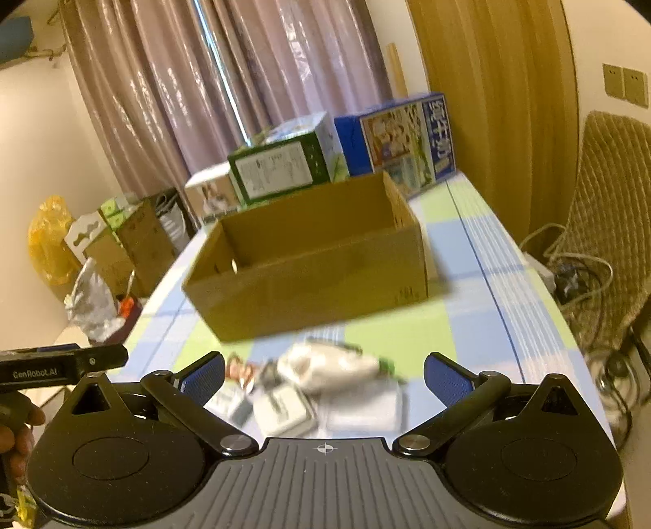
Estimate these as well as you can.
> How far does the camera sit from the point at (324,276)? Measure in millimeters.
About 395 mm
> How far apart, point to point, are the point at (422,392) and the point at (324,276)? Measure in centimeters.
About 19.0 cm
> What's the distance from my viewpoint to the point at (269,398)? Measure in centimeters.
About 34.0 cm
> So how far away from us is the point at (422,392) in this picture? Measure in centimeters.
About 32.2 cm
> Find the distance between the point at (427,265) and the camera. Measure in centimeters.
About 49.3 cm
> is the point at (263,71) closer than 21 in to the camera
No
